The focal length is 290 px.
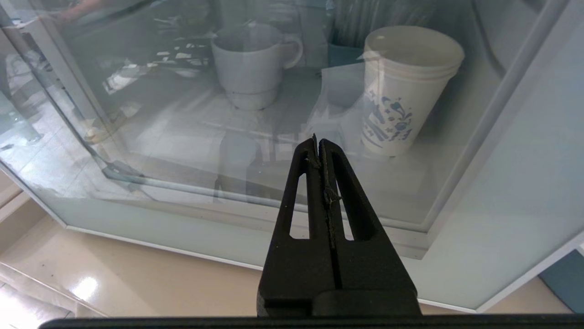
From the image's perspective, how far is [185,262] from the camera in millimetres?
283

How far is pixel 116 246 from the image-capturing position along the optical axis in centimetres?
29.7

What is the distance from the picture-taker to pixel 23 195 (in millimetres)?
306

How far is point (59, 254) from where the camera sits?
0.955 feet

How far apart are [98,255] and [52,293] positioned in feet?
0.146

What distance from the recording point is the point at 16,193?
30.9 cm

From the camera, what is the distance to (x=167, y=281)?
10.69 inches

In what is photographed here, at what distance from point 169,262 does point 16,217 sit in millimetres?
164

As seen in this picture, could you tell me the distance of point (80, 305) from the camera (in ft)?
0.849

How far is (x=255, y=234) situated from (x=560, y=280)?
24.3cm

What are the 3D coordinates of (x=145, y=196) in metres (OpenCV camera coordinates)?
(-0.116, 0.025, 0.232)

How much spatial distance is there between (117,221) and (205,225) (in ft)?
0.302

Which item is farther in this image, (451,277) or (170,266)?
(170,266)

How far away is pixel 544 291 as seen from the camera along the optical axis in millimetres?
258

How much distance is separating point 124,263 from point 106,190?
0.293 feet

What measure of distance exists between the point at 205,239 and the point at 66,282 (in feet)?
0.478

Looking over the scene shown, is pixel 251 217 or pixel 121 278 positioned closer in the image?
pixel 251 217

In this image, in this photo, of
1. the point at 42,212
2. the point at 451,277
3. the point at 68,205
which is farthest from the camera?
the point at 42,212

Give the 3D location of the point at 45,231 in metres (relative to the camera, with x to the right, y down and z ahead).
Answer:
(-0.260, 0.071, 0.309)

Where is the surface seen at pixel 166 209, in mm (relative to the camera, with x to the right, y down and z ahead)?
(-101, 36, 235)

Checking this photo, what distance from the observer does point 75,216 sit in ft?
0.894

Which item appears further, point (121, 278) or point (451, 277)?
point (121, 278)

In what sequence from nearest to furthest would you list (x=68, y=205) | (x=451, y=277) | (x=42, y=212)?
(x=451, y=277) < (x=68, y=205) < (x=42, y=212)
